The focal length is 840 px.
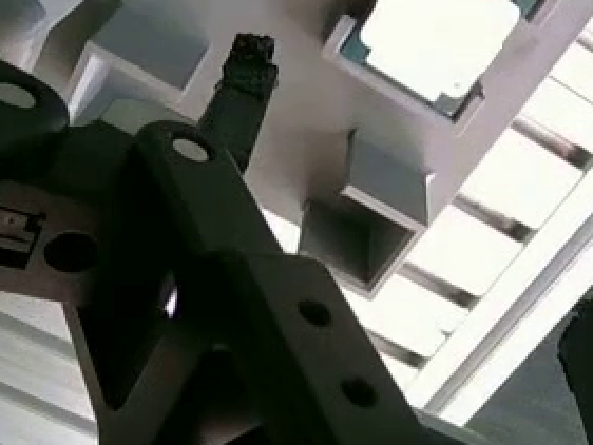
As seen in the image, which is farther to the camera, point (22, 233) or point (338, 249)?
point (338, 249)

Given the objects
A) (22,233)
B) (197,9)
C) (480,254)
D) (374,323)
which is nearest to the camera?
(22,233)

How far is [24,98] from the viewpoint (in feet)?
0.35

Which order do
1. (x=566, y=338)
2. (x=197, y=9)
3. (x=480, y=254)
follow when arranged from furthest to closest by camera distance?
(x=480, y=254), (x=197, y=9), (x=566, y=338)

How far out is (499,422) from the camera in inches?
60.87

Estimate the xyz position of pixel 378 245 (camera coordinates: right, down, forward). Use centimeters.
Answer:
(3.1, 0.9, 31.3)

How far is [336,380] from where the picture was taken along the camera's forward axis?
78mm

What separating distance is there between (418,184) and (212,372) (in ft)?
0.74

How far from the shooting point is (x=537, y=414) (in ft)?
5.01

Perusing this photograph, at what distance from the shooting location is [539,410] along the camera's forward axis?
1.52m

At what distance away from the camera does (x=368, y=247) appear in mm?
322

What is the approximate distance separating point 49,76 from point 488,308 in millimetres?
199

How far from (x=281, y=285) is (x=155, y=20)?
0.758 feet

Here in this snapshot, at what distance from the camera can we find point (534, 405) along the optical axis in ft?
4.97

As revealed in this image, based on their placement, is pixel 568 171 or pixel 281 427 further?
pixel 568 171

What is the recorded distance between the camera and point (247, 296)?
86 mm

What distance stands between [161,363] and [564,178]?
0.26 metres

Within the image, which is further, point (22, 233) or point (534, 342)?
point (534, 342)

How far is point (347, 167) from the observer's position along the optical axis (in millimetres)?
299

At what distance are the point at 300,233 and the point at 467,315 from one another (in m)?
0.09

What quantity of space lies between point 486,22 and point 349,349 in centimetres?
21.3

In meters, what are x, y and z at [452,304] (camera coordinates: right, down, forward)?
(0.068, 0.036, 0.358)

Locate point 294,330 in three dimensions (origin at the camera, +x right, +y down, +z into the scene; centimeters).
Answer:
(0.0, 1.1, 8.2)
